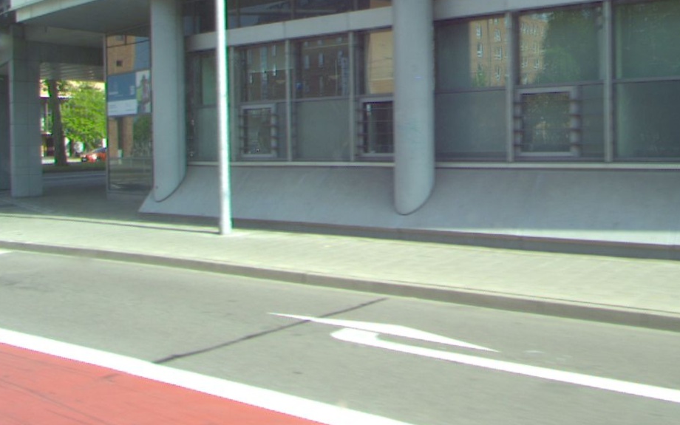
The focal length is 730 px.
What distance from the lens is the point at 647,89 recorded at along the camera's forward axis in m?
9.21

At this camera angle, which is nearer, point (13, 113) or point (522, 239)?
point (522, 239)

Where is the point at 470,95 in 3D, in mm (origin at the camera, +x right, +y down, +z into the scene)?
(2019, -1731, 11003)

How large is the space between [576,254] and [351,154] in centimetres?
458

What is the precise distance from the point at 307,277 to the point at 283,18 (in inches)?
255

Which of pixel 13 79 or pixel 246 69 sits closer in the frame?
pixel 246 69

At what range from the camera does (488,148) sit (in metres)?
10.9

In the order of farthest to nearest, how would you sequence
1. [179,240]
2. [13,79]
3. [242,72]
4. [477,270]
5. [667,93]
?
[13,79] → [242,72] → [179,240] → [667,93] → [477,270]

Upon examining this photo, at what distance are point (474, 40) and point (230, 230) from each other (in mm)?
4941

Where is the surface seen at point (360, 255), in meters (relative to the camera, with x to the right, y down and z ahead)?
(0.28, 0.54, 9.68)

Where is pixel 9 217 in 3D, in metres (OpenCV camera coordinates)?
(-6.87, 0.06, 16.62)

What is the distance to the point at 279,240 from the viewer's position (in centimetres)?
1115

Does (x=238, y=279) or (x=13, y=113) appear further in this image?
(x=13, y=113)

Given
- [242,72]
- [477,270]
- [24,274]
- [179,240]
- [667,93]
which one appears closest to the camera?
[477,270]

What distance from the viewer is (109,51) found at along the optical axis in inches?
784

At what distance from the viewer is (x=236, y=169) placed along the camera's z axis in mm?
14271

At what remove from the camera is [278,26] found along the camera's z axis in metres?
13.3

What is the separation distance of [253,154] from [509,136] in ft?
25.4

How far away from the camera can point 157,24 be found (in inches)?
576

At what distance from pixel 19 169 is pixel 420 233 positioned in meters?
15.8

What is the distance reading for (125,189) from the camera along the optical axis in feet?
64.4

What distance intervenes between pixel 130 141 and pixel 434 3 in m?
10.7

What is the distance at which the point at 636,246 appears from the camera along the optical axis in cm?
853
